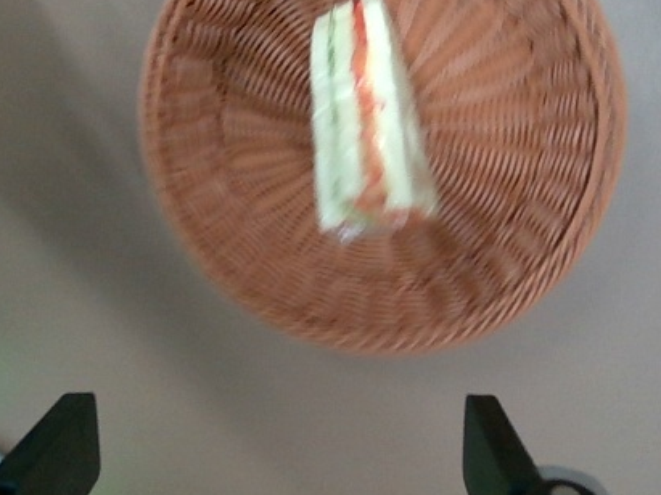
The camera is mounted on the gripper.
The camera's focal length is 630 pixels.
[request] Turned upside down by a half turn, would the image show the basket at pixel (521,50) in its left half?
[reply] yes
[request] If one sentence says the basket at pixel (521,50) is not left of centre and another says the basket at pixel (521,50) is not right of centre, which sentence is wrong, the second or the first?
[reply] the second
